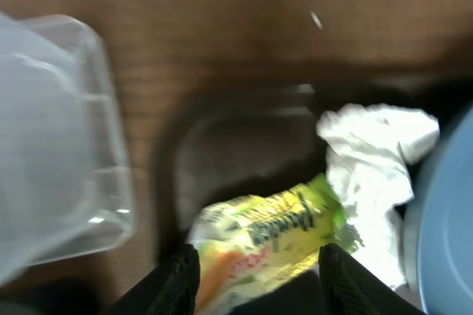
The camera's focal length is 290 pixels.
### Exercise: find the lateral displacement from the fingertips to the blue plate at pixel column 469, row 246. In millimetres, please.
right: 130 mm

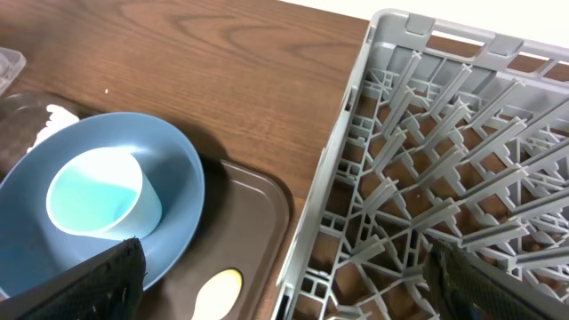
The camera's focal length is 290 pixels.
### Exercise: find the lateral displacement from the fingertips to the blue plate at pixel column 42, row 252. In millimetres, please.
left: 241 mm

